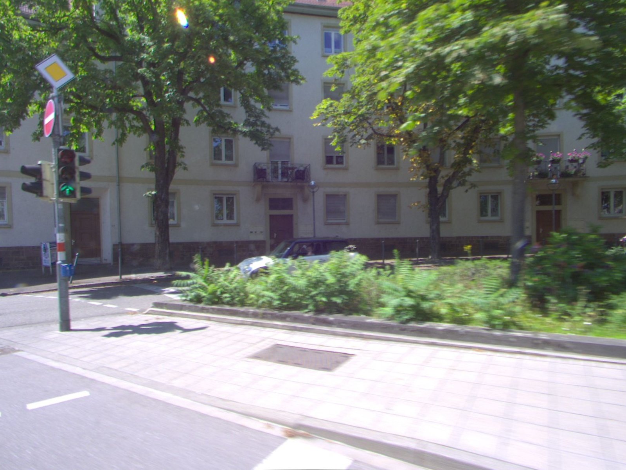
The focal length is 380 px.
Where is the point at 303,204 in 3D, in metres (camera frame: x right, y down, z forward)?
(-0.57, -1.64, 21.49)

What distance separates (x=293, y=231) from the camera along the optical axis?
21527 millimetres

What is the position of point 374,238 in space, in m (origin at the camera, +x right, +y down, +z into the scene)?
(3.53, 0.22, 22.11)

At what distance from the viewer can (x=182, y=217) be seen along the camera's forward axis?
1946 centimetres

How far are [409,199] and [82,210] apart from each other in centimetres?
1698

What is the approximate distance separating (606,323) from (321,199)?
17118mm

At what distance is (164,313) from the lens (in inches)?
298

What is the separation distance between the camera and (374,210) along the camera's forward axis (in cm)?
2221

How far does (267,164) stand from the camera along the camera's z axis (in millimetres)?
20947

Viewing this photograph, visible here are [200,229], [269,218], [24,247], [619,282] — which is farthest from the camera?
[269,218]

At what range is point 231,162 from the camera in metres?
20.5

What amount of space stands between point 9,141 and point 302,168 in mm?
12990

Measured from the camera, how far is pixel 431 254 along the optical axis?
1906 centimetres

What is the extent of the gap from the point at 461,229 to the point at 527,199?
1548 centimetres

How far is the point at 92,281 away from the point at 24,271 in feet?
15.9

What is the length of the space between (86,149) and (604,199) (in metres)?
32.3

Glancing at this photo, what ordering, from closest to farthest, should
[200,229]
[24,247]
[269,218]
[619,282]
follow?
1. [619,282]
2. [24,247]
3. [200,229]
4. [269,218]

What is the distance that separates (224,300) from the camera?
7.24 m

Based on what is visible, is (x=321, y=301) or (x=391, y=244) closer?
(x=321, y=301)

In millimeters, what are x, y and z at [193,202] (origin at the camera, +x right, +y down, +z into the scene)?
(-6140, -1597, 19656)

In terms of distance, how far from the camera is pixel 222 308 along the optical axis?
7.02m

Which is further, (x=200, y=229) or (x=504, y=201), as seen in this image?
(x=504, y=201)

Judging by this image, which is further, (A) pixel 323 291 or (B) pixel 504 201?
(B) pixel 504 201
